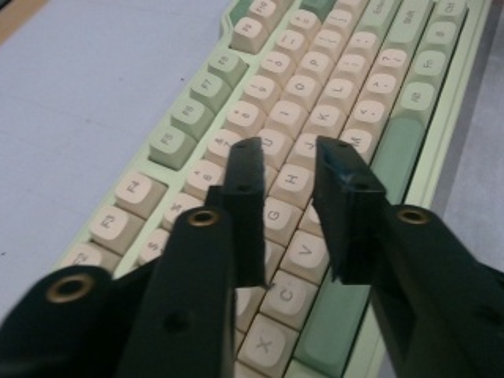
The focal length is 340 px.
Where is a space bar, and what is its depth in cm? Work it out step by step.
Pixel: (333, 325)
Endpoints: (309, 317), (355, 333)
Apparent size = √((355 - 309)² + (333 - 317)²) = 49 px
Real size ≈ 1.8 cm
Distance from the camera = focal length × real size / apparent size = 340 × 1.8 / 49 = 12.5 cm
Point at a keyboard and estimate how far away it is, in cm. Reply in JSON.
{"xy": [345, 70], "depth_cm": 17.9}
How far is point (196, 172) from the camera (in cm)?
15.8
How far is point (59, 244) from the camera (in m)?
0.195
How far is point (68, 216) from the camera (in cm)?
20.3
